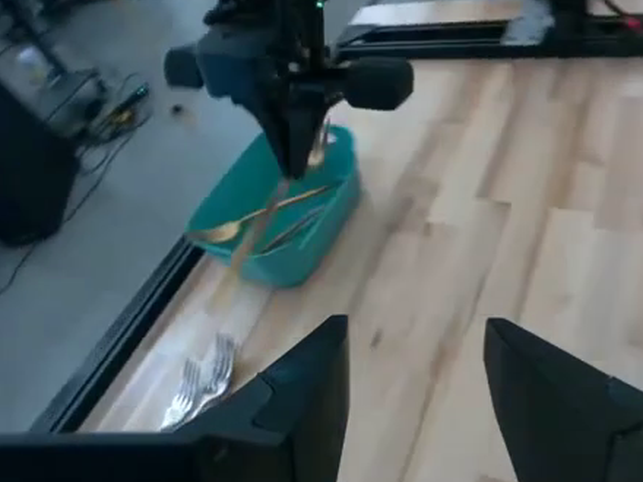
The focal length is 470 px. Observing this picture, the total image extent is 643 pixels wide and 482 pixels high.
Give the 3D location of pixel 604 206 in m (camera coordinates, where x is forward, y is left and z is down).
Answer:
(0.463, -0.295, -0.036)

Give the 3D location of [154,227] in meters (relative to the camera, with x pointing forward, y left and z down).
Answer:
(2.260, 0.755, -0.061)

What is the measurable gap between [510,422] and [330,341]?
3.8 cm

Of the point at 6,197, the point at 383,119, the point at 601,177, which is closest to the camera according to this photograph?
the point at 601,177

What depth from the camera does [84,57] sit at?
13.060ft

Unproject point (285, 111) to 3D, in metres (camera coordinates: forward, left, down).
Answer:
(0.364, 0.026, -0.097)

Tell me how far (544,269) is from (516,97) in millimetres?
286

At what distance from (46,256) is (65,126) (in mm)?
1302

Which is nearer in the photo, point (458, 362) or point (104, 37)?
point (458, 362)

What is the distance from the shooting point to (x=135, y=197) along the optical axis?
8.107 feet

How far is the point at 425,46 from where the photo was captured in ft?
2.46

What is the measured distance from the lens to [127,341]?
57.1cm

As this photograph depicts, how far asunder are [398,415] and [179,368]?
0.25 meters

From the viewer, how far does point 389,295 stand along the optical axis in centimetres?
49.1

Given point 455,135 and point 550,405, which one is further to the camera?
point 455,135

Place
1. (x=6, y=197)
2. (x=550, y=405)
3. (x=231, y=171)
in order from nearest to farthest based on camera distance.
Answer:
(x=550, y=405), (x=231, y=171), (x=6, y=197)

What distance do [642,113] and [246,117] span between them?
7.610 feet

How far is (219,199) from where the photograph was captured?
1.924 ft

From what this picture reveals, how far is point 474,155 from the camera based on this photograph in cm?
57.7

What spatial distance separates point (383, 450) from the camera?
39.4 cm

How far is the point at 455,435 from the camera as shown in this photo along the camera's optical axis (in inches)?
14.91

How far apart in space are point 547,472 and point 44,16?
5.42 m

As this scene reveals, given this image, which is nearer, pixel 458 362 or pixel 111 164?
pixel 458 362
